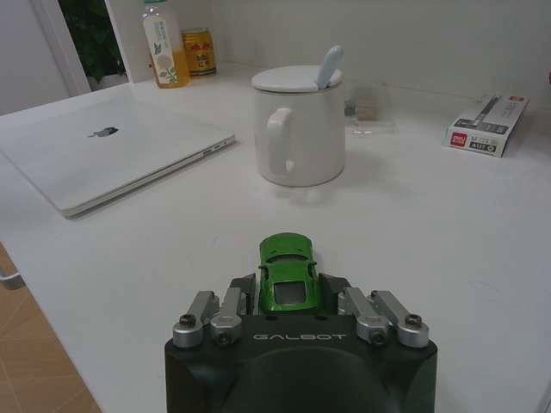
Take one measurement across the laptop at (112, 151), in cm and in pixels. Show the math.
Real span ≈ 22.1 cm
Edge pixels: (26, 177), (207, 124)
Span in the image = √((207 − 26)² + (177 − 124)²) = 189 px
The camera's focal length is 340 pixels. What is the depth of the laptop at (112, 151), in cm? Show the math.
Depth = focal length × real span ÷ span in the image = 340 × 22.1 ÷ 189 = 39.8 cm
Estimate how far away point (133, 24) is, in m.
0.68
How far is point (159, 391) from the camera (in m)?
0.18
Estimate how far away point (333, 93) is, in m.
0.29
